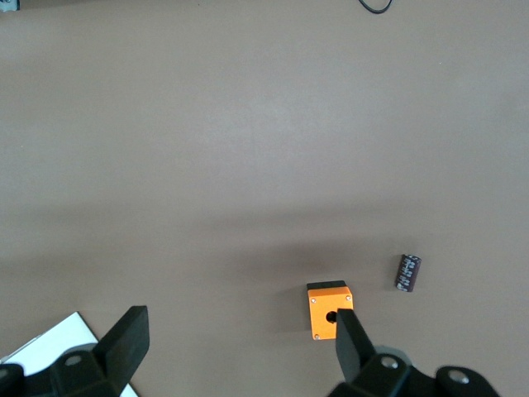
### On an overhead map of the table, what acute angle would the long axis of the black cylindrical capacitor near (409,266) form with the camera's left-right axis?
78°

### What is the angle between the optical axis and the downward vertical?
8°

